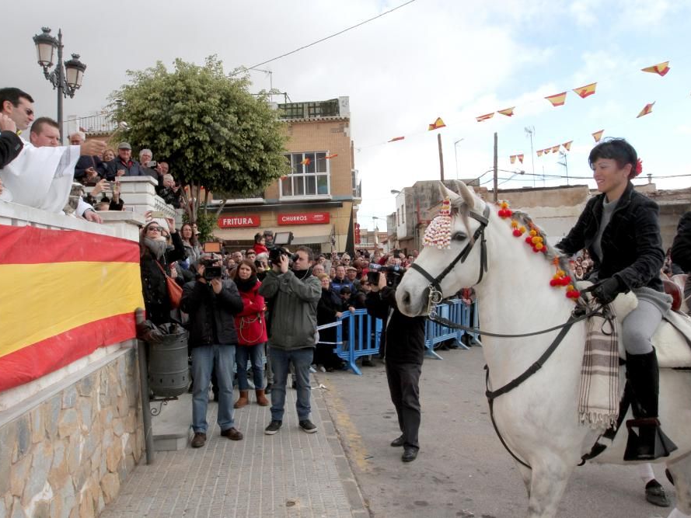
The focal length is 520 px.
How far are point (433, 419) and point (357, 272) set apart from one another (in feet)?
19.5

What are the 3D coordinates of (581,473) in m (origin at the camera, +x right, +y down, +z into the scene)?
(2.24, 2.03, 4.91)

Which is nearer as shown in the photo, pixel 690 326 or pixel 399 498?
pixel 690 326

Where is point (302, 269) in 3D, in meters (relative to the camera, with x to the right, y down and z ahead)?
(-0.53, 0.13, 6.33)

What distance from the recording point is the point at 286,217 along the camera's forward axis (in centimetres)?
2644

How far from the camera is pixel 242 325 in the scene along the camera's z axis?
6.78 meters

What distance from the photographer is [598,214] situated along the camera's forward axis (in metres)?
3.61

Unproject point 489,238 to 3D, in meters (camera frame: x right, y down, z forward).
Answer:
(0.91, -0.13, 3.27)

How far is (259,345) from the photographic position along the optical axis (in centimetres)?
708

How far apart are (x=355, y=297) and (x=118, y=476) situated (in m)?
6.16

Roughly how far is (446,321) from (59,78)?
29.8ft

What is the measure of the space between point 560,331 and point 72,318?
10.7ft

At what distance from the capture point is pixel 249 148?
17032 mm

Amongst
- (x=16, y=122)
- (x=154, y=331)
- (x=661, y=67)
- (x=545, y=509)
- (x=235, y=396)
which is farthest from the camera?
(x=661, y=67)

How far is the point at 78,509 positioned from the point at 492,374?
9.63 ft

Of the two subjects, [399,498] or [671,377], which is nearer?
[671,377]

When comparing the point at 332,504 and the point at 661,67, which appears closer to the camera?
the point at 332,504

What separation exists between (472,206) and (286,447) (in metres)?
3.64

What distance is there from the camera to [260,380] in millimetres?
7258

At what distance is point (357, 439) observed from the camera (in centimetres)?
602

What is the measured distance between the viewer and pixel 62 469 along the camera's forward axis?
10.7 feet

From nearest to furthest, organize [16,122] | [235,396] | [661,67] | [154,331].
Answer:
1. [16,122]
2. [154,331]
3. [235,396]
4. [661,67]

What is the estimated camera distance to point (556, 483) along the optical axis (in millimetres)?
3022
